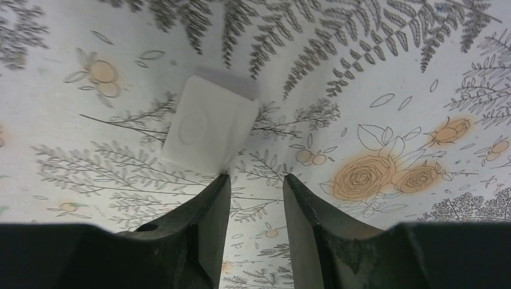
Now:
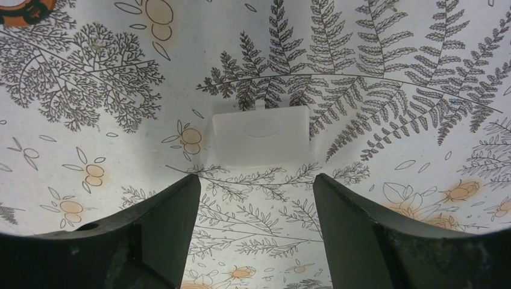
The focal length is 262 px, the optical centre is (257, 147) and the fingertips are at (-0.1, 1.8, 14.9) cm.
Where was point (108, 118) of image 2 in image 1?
out of view
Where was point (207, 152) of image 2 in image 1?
[129, 93]
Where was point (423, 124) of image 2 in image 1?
[402, 42]
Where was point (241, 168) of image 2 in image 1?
[178, 113]
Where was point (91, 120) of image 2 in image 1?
out of view
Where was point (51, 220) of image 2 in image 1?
out of view
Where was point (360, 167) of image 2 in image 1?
[327, 106]
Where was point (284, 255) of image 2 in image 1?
[252, 219]
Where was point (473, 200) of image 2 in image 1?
[462, 142]
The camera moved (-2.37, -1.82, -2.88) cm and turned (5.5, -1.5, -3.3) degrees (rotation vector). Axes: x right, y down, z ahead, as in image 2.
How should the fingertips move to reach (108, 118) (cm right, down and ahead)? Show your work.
In image 1: out of view, so can't triangulate
Depth ≈ 13.0 cm
Right of the camera = (x - centre x) * depth / focal length = (108 - 257) * 13.0 / 262 = -7.4 cm
Down from the camera = (y - centre y) * depth / focal length = (118 - 147) * 13.0 / 262 = -1.4 cm
From the fingertips = (right, down, depth) - fingertips = (-7.4, -1.4, 13.0) - (-0.1, 1.8, 14.9) = (-7.3, -3.2, -1.9) cm
Would the fingertips close on that exact spot? no
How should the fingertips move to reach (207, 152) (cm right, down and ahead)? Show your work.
In image 1: (129, 93)
Lens distortion: small
With the camera's turn undone = (129, 93) rotated by (-5.5, 1.5, 3.3) degrees = (142, 112)
Shift in x = 142 - 207 = -65 px
Pixels from centre = 142 - 257 = -115 px
Depth = (focal length * move right - pixels from centre * move ahead) / shift = (262 * (-2.37) - (-115) * (-2.88)) / (-65) = (-620.94 - 331.2) / (-65) = -952.14 / (-65) = 14.6 cm
Right of the camera = (x - centre x) * depth / focal length = (207 - 257) * 14.6 / 262 = -2.8 cm
Down from the camera = (y - centre y) * depth / focal length = (152 - 147) * 14.6 / 262 = 0.3 cm
From the fingertips = (right, down, depth) - fingertips = (-2.8, 0.3, 14.6) - (-0.1, 1.8, 14.9) = (-2.7, -1.5, -0.3) cm
Would the fingertips close on that exact spot? maybe
